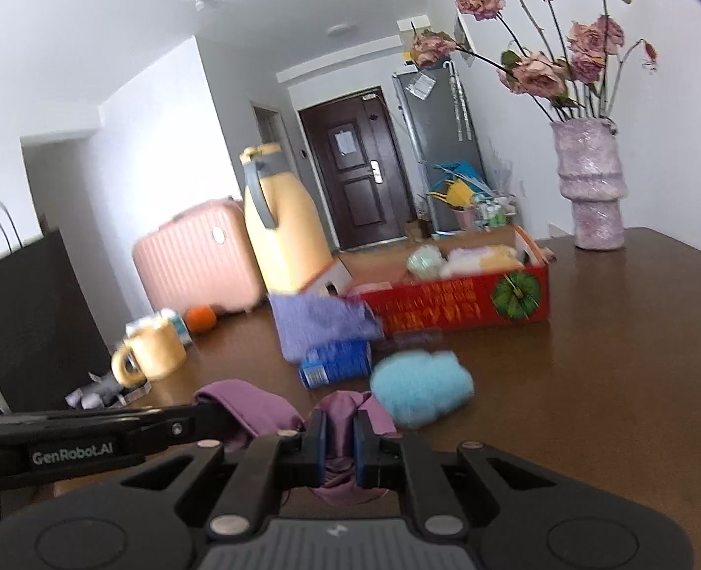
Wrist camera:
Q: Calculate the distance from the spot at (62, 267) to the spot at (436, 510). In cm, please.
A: ~75.4 cm.
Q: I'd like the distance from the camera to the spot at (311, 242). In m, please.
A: ~0.662 m.
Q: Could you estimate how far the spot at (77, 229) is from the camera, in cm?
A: ~331.2 cm.
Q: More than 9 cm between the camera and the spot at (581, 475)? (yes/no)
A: Yes.
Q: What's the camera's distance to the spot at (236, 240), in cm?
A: ~70.7 cm.
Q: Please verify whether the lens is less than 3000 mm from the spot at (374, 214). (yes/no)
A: No.
